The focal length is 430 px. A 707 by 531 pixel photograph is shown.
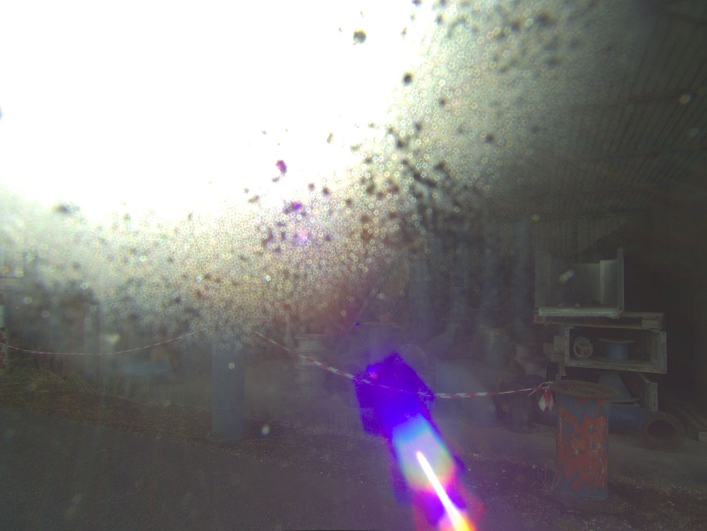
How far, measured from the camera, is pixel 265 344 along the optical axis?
815cm

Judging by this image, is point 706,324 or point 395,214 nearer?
point 706,324

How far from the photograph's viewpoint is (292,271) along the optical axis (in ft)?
67.1

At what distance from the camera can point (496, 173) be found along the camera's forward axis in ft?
42.7

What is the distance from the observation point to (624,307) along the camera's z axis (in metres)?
5.31

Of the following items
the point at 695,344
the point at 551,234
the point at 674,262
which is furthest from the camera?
the point at 551,234

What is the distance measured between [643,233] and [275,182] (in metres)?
10.4

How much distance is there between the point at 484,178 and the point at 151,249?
10.1 m

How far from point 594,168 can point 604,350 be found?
337 inches

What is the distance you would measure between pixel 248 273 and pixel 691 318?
49.6 ft

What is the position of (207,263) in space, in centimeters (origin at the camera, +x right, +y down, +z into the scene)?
(-532, -6, 1552)

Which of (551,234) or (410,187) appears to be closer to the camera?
(410,187)

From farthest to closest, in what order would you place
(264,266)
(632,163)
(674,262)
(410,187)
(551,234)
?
(264,266) → (551,234) → (410,187) → (632,163) → (674,262)

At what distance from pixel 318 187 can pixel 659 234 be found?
32.9ft

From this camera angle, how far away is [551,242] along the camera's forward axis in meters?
17.0

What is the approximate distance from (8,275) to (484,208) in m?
15.0

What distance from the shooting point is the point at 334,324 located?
11339mm

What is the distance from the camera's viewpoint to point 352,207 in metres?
17.0

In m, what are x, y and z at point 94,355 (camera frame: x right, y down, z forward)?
(-3.99, 1.32, 6.45)

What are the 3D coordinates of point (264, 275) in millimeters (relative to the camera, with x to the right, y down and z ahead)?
(-3808, 433, 18313)

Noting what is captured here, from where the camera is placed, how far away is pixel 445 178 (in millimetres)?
12872

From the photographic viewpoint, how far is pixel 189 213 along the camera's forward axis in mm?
19232
